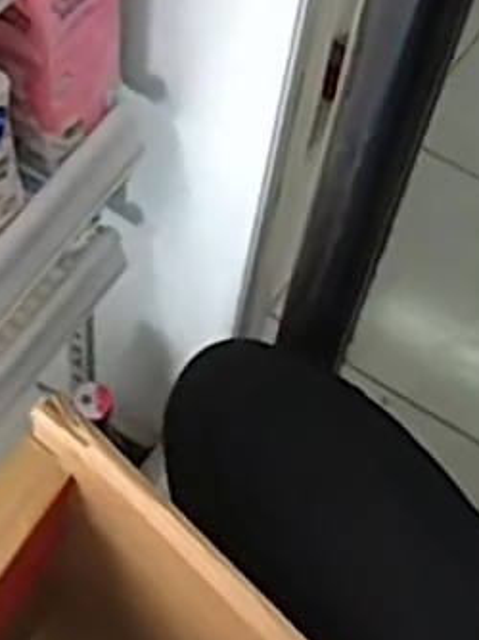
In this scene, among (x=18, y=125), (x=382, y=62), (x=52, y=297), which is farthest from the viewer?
(x=52, y=297)

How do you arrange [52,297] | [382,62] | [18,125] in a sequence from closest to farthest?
[382,62] < [18,125] < [52,297]

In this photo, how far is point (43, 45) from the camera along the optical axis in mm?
500

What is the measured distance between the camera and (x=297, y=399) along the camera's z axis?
0.63m

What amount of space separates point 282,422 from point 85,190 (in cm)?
16.1

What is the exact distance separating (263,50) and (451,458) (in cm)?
75.5

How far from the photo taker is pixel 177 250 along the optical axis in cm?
72.7

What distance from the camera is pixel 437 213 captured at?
142.6 centimetres

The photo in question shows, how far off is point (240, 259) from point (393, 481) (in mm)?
161

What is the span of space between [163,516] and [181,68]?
0.22 metres

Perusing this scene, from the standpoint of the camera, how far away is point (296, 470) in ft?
2.00

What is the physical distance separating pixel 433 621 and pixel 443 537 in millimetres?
47

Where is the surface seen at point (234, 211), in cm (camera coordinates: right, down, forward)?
(-0.3, -6.1, 65.4)

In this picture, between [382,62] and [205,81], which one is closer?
[382,62]

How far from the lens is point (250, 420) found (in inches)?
24.81

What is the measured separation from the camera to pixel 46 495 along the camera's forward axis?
54.8 cm

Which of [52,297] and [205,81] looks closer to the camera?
[205,81]

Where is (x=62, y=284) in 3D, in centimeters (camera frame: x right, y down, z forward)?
(-10.7, -2.2, 69.6)

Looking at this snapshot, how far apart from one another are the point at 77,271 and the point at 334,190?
0.21m

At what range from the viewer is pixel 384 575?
58.3cm

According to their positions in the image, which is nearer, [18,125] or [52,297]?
[18,125]

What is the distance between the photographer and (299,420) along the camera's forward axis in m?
0.62

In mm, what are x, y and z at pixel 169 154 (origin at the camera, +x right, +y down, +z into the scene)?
(-39, -94, 651)
